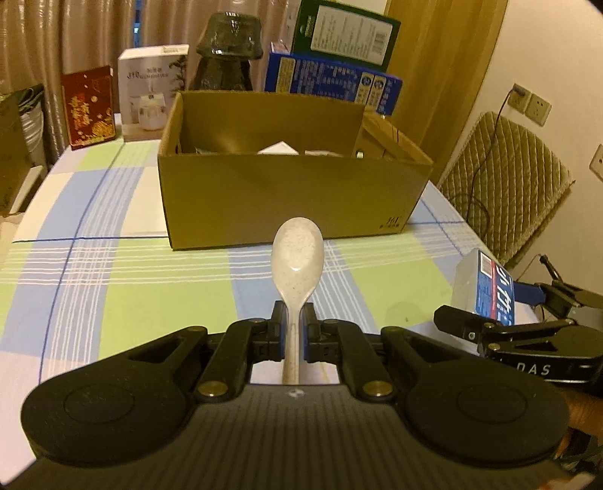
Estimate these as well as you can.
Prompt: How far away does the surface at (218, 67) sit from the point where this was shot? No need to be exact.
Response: About 42 centimetres

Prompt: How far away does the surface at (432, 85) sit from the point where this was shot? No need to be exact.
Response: About 74 centimetres

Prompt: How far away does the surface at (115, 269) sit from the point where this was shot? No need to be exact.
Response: About 28 centimetres

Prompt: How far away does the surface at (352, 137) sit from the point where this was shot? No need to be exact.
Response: About 50 centimetres

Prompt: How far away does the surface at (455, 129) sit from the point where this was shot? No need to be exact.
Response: About 90 centimetres

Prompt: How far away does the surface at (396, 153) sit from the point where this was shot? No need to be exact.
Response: About 40 centimetres

